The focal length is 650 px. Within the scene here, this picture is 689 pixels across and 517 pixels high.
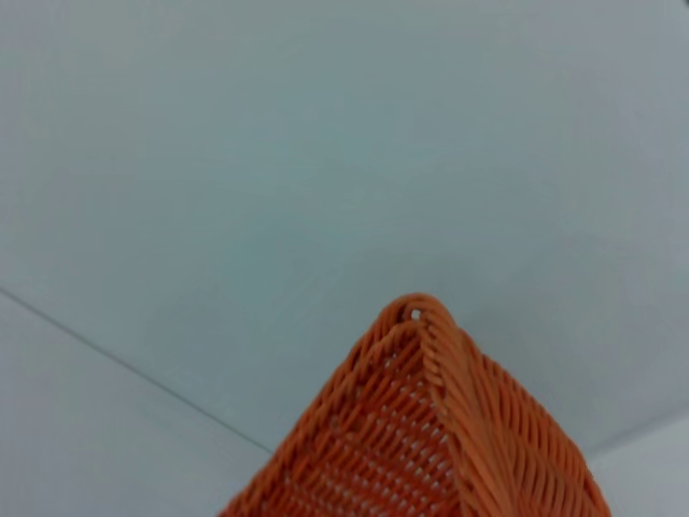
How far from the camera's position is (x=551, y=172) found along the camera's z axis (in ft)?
1.120

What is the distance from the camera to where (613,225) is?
0.354 m

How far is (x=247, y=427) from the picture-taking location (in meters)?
0.500

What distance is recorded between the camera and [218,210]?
1.263 feet

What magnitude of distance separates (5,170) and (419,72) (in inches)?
9.96

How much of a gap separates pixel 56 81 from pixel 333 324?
215 millimetres

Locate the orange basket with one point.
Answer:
(431, 431)

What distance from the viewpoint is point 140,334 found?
45.1 centimetres

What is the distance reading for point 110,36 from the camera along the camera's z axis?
33.9 centimetres

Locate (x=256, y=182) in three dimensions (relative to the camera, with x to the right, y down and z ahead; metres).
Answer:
(-0.054, -0.044, 0.370)

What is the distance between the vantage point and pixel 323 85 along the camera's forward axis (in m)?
0.332

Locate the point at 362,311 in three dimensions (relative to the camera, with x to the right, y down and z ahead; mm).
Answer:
(7, 33, 419)

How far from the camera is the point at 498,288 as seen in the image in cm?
39.4

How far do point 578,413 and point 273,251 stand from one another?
9.30 inches

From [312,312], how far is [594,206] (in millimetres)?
183

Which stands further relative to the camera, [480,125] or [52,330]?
[52,330]
